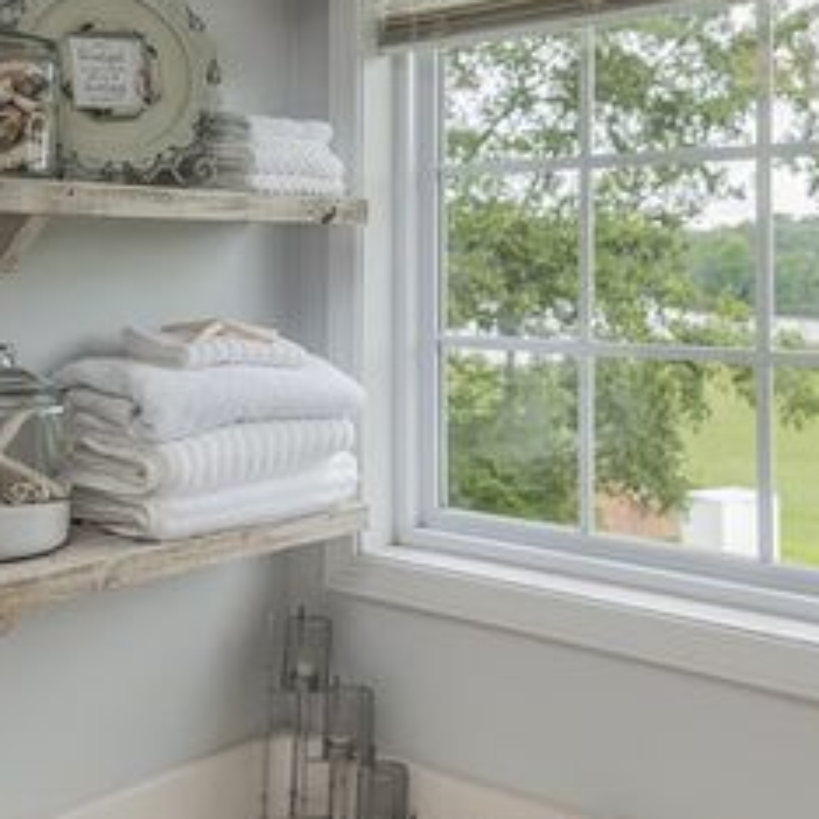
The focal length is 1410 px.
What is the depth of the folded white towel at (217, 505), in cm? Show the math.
Endpoints: (76, 521), (358, 484)
Actual size: about 35.0 cm
Size in pixels = sqrt((358 - 76)^2 + (521 - 484)^2) = 284 px
Depth = focal length * actual size / size in pixels = 1410 * 35.0 / 284 = 173.8 cm
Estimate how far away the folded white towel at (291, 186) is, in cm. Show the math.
Endpoints: (250, 178), (345, 192)
Actual size: about 13.1 cm
Size in pixels = sqrt((345 - 250)^2 + (192 - 178)^2) = 96 px
Depth = focal length * actual size / size in pixels = 1410 * 13.1 / 96 = 192.4 cm
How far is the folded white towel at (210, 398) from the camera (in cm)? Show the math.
Endpoints: (67, 396), (363, 398)
Actual size: about 36.7 cm
Size in pixels = sqrt((363 - 67)^2 + (398 - 396)^2) = 296 px
Depth = focal length * actual size / size in pixels = 1410 * 36.7 / 296 = 174.8 cm
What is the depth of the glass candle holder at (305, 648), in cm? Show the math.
Endpoints: (309, 606), (304, 693)
Actual size: about 13.0 cm
Size in pixels = sqrt((309 - 304)^2 + (693 - 606)^2) = 87 px
Depth = focal length * actual size / size in pixels = 1410 * 13.0 / 87 = 210.7 cm
